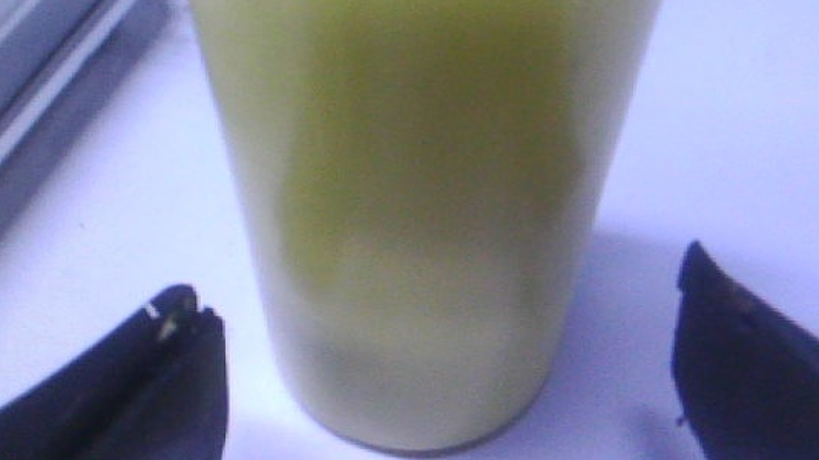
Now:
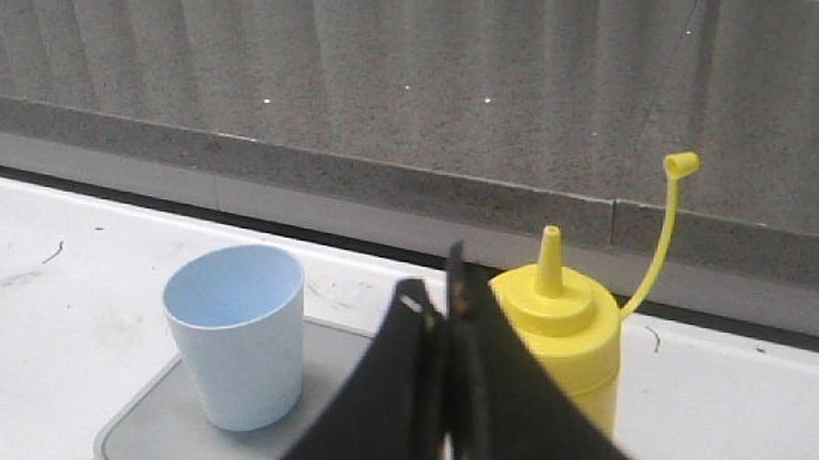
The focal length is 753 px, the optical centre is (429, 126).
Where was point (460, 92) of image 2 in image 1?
out of view
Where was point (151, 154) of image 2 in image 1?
out of view
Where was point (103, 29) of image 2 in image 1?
out of view
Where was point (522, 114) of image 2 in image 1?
out of view
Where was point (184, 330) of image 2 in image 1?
out of view
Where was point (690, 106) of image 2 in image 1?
out of view
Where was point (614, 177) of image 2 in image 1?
out of view
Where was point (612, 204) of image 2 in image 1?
out of view
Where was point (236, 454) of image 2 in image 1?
out of view
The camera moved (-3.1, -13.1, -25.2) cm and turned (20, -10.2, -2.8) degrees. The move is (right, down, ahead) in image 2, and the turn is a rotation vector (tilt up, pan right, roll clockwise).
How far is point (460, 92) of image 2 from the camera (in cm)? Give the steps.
Same point in image 1: out of view, so can't triangulate
Depth by eye ≈ 74.0 cm
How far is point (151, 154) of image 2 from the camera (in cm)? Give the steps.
Same point in image 1: out of view, so can't triangulate
Depth by eye ≈ 70.4 cm
